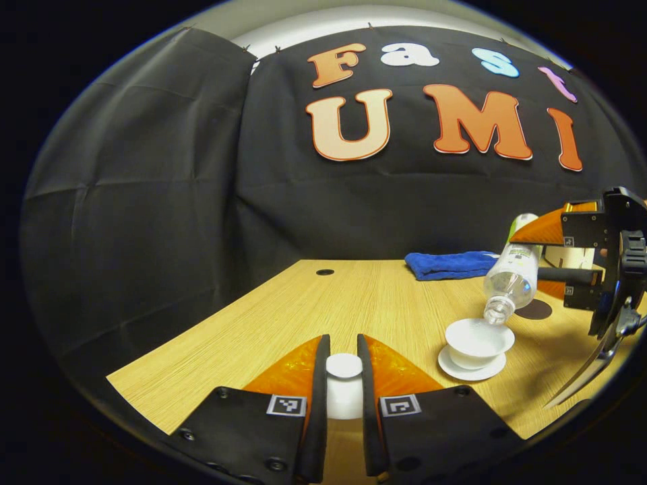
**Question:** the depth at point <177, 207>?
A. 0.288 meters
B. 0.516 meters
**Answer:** B

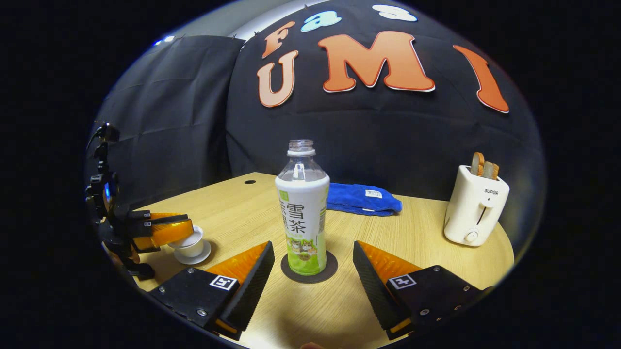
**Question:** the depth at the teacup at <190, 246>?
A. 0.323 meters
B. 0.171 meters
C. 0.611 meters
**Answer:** B

